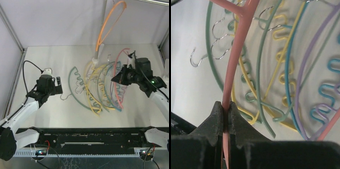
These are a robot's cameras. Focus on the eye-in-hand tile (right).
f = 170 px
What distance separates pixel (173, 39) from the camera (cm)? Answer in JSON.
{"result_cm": 54.7}
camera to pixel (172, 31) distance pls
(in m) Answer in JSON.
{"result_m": 0.549}
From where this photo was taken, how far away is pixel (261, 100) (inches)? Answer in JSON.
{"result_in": 15.2}
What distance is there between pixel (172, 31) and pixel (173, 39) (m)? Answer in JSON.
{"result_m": 0.032}
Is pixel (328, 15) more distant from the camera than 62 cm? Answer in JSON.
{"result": false}
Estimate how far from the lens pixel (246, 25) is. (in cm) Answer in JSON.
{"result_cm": 10.3}
